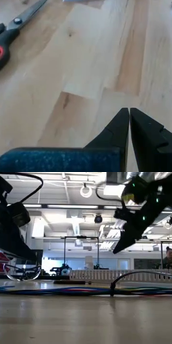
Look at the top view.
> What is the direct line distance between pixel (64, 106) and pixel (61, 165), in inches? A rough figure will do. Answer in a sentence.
The direct distance between pixel (64, 106) and pixel (61, 165) works out to 5 inches.
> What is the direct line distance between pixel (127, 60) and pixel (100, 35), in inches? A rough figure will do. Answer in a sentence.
The direct distance between pixel (127, 60) and pixel (100, 35) works out to 2 inches.
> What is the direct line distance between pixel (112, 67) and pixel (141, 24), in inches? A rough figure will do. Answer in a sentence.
The direct distance between pixel (112, 67) and pixel (141, 24) works out to 5 inches.
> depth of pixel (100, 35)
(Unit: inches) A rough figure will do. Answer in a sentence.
The depth of pixel (100, 35) is 10 inches.
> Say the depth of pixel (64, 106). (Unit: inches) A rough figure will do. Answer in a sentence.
From the lens, pixel (64, 106) is about 7 inches away.
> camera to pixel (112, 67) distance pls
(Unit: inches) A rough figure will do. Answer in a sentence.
Measured from the camera, pixel (112, 67) is 8 inches away.
